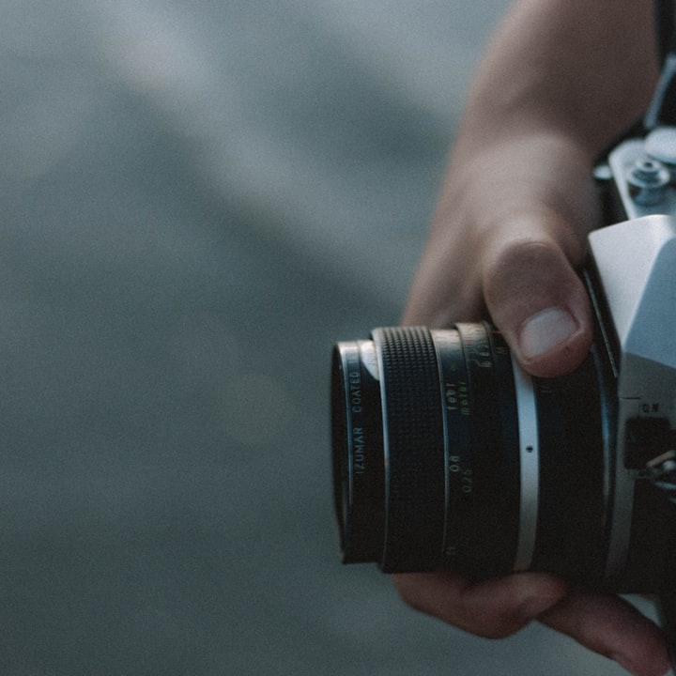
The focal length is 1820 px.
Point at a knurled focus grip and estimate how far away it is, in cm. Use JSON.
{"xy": [412, 449], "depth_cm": 47.4}
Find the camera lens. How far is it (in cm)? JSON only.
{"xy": [468, 455], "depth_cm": 47.5}
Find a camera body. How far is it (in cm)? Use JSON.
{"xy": [661, 334], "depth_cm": 44.0}
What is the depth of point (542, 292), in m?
0.488
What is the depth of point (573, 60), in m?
0.613
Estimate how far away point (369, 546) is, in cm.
48.8
